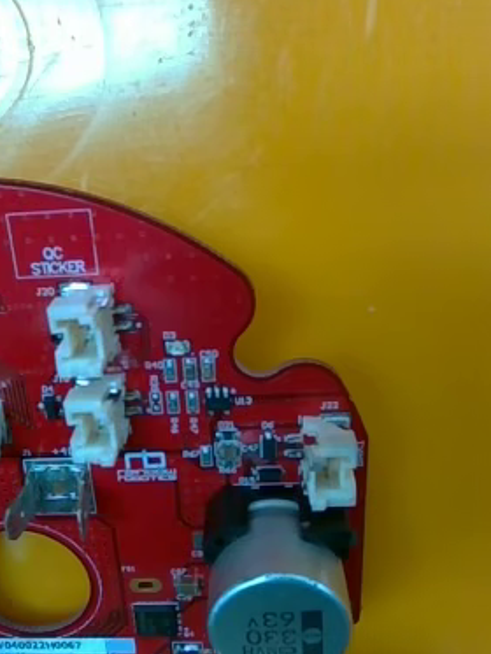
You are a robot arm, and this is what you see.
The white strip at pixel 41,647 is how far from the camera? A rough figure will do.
~9 centimeters
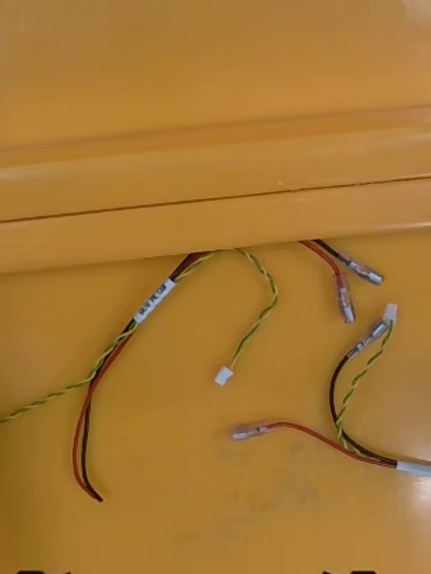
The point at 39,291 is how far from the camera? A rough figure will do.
~23 centimeters
